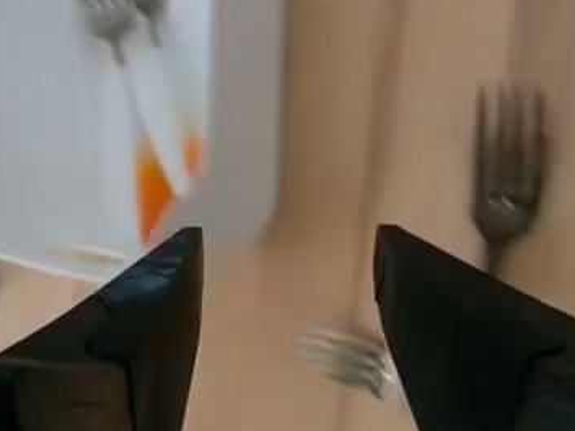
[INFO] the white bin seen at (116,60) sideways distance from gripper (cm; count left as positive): 7.8
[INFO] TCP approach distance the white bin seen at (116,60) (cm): 21.0
